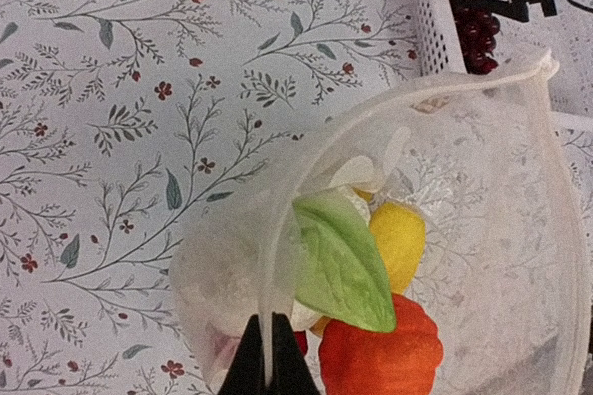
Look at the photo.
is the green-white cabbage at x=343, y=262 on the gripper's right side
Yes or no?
yes

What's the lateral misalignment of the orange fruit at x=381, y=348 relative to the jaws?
right 5.5 cm

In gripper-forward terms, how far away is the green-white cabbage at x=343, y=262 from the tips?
around 3.9 cm

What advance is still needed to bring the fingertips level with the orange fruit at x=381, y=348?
around 2.7 cm

